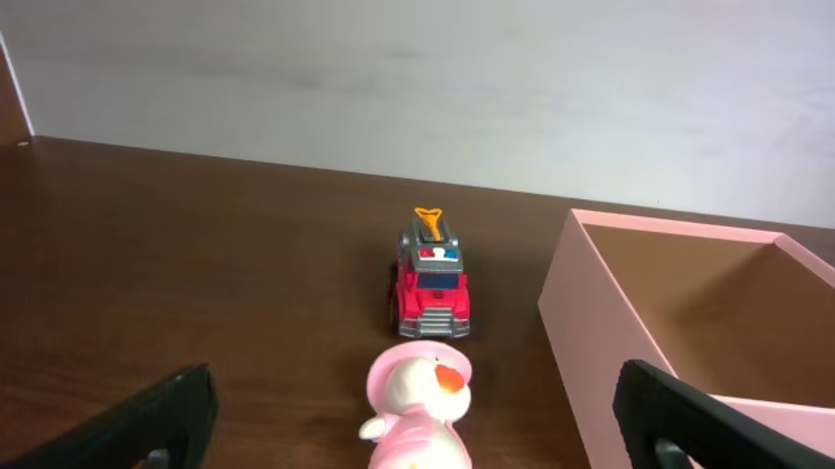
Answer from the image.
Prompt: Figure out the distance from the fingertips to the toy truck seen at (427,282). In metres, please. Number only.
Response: 0.220

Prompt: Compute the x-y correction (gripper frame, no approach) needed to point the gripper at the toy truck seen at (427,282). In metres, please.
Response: right by 0.007, down by 0.098

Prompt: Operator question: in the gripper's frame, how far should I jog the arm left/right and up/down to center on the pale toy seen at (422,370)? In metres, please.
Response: right by 0.003, down by 0.111

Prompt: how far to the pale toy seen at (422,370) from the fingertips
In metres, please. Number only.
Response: 0.164

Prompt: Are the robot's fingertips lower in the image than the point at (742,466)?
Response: no

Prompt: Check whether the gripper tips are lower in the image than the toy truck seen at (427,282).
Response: yes

